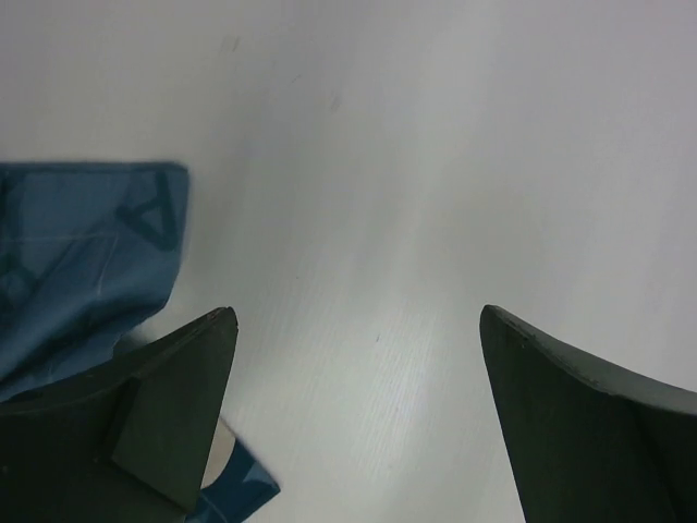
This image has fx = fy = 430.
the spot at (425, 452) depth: 37.7 centimetres
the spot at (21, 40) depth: 29.5 centimetres
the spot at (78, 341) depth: 30.7 centimetres
